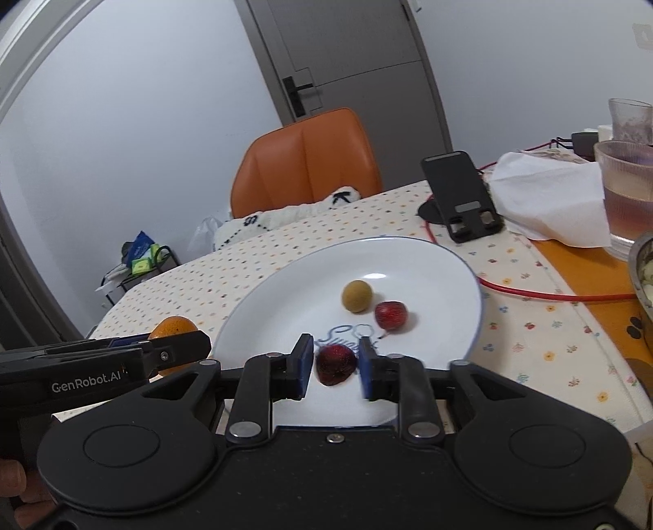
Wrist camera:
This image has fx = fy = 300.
more distant of the plate seen at (429, 261) / the point at (334, 270): the point at (334, 270)
more distant: the dark red fruit seen at (335, 363) or the brown fruit seen at (357, 297): the brown fruit
distance from camera to the point at (384, 140): 160.3 cm
